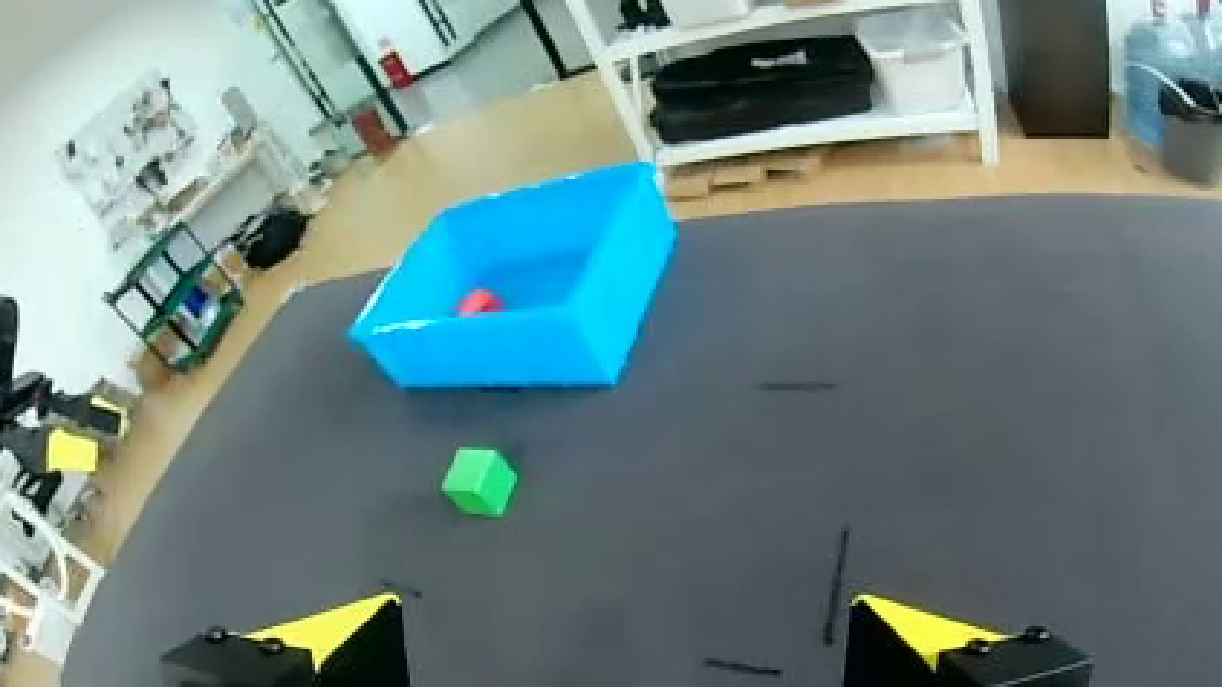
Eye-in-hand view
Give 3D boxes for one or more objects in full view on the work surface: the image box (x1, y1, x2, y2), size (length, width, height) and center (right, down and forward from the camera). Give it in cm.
1. green cube: [442, 447, 517, 517]; [3.4, 3.3, 2.8]; [-7.8, 8.8, 36.5] cm

